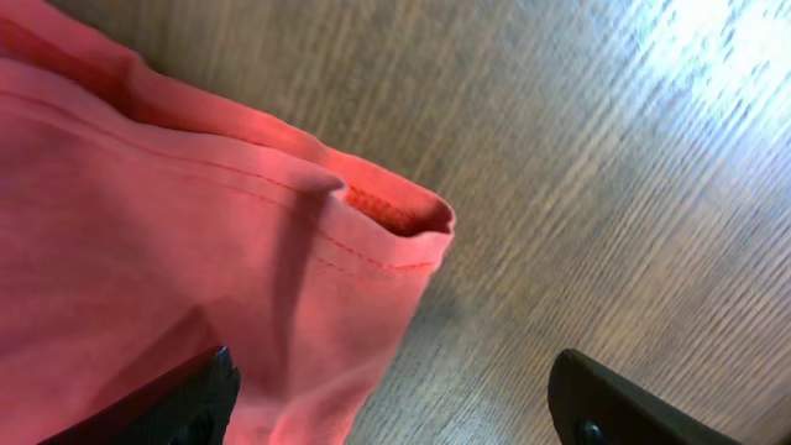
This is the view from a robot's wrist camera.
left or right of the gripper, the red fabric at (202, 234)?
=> left
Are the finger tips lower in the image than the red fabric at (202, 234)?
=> yes
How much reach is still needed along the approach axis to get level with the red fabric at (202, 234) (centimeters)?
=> 3.1 centimeters
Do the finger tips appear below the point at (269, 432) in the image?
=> no
